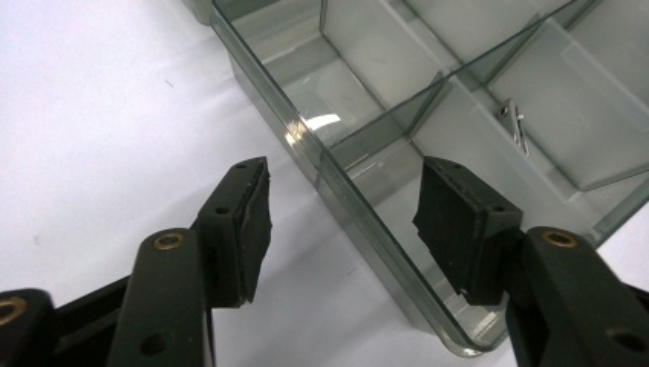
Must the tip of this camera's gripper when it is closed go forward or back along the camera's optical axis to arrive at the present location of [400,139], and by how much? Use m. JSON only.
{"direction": "forward", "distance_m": 0.028}

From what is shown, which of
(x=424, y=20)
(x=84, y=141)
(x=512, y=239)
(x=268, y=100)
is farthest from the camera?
(x=424, y=20)

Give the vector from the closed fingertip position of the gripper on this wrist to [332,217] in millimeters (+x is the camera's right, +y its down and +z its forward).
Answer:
(-7, 11, 17)

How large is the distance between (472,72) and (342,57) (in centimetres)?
5.9

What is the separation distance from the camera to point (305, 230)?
0.414ft

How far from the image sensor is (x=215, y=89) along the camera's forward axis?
5.59 inches

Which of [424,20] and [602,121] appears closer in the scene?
[602,121]

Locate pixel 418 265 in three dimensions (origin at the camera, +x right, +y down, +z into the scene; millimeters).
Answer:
(35, 31, 124)

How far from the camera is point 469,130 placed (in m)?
0.110

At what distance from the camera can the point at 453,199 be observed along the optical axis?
7.6cm

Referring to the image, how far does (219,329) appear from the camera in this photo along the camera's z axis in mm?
112

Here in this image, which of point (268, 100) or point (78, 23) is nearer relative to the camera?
point (268, 100)

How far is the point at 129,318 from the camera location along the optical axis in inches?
1.80

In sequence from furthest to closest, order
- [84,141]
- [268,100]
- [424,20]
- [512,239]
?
[424,20], [84,141], [268,100], [512,239]

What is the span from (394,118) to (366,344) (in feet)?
0.255

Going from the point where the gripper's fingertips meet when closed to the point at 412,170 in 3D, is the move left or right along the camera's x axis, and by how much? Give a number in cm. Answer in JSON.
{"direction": "right", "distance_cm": 2.6}

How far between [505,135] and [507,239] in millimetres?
43

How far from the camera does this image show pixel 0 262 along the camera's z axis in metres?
0.112

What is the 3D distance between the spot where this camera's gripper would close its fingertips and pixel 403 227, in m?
0.031

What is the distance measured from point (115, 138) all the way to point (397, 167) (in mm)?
113

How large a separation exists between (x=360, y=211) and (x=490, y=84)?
0.104 m

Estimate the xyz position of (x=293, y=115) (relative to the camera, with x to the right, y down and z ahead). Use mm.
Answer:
(-9, -20, 95)

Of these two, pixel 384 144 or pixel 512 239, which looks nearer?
pixel 512 239

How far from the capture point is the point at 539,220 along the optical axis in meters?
0.105

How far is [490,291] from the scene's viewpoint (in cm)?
7.2

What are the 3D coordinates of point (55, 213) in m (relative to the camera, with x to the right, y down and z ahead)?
(-0.097, 0.011, 0.119)

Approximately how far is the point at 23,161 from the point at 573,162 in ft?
0.714
